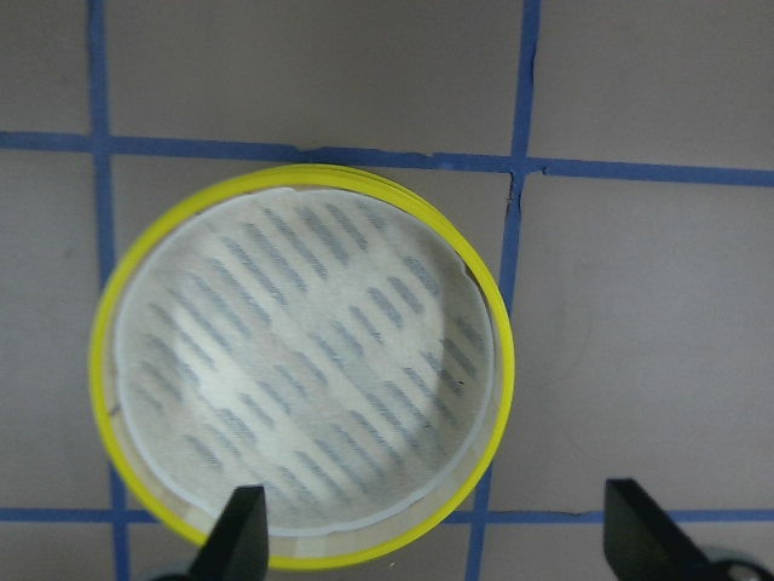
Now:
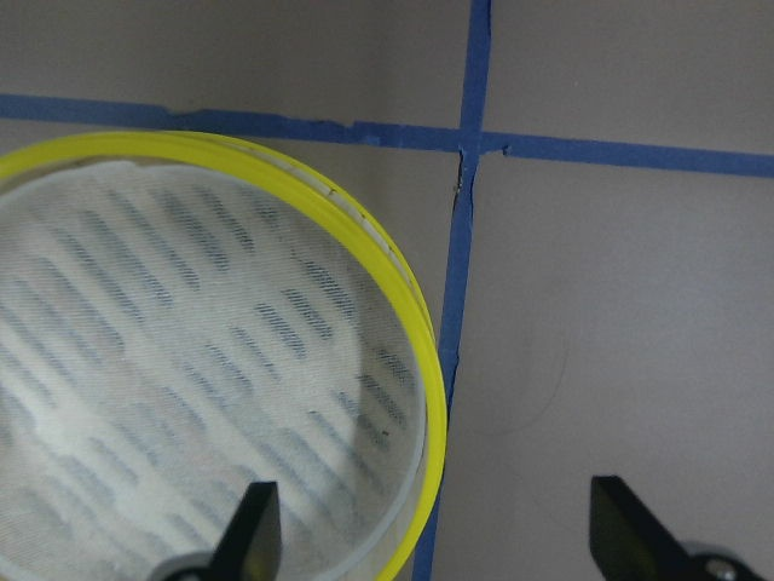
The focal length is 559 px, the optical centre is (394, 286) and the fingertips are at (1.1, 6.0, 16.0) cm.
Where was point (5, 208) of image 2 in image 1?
[192, 226]
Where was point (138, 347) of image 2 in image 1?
[281, 323]
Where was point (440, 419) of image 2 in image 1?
[510, 368]
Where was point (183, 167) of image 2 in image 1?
[325, 190]
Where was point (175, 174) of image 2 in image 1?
[316, 196]
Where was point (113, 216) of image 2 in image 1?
[268, 227]
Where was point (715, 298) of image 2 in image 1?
[701, 276]
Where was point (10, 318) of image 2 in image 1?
[187, 304]
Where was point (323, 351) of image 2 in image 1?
[416, 322]
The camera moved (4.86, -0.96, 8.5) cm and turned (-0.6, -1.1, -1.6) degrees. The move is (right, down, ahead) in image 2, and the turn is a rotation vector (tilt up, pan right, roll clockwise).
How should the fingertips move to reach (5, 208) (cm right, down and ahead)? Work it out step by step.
Match in image 1: (192, 226)
Lens distortion: small
Without the rotation = (192, 226) rotated by (0.6, 1.1, 1.6) degrees = (206, 215)
Shift in x = 206 − 5 = 201 px
Pixels from centre = 206 − 394 = -188 px
Depth = (focal length × move right − pixels from centre × move ahead) / shift = (559 × 4.86 − (-188) × 8.5) / 201 = (2716.74 − (-1598)) / 201 = 4314.74 / 201 = 21.5 cm
Right of the camera = (x − centre x) × depth / focal length = (5 − 394) × 21.5 / 559 = -15.0 cm
Down from the camera = (y − centre y) × depth / focal length = (208 − 286) × 21.5 / 559 = -3.0 cm
From the fingertips = (right, down, depth) − fingertips = (-15.0, -3.0, 21.5) − (1.1, 6.0, 16.0) = (-16.1, -9.0, 5.5) cm
If I closed now, would that point be between the fingertips? no
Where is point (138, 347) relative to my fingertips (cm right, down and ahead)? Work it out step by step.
Match in image 1: (281, 323)
Lens distortion: small
Without the rotation = (281, 323) rotated by (0.6, 1.1, 1.6) degrees = (291, 314)
Shift in x = 291 − 138 = 153 px
Pixels from centre = 291 − 394 = -103 px
Depth = (focal length × move right − pixels from centre × move ahead) / shift = (559 × 4.86 − (-103) × 8.5) / 153 = (2716.74 − (-875.5)) / 153 = 3592.24 / 153 = 23.5 cm
Right of the camera = (x − centre x) × depth / focal length = (138 − 394) × 23.5 / 559 = -10.8 cm
Down from the camera = (y − centre y) × depth / focal length = (347 − 286) × 23.5 / 559 = 2.6 cm
From the fingertips = (right, down, depth) − fingertips = (-10.8, 2.6, 23.5) − (1.1, 6.0, 16.0) = (-11.9, -3.4, 7.5) cm
If I closed now, would that point be between the fingertips? no
